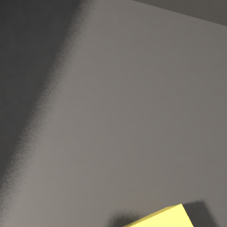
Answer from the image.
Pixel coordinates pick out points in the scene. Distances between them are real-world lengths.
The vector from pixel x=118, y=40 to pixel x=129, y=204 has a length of 7.9 cm.
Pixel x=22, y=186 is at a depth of 12.1 cm.
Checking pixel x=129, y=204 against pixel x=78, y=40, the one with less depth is pixel x=129, y=204.
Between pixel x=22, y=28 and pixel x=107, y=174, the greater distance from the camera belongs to pixel x=22, y=28.
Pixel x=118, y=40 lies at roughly 15.2 cm from the camera.
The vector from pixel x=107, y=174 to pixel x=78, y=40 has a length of 6.8 cm.
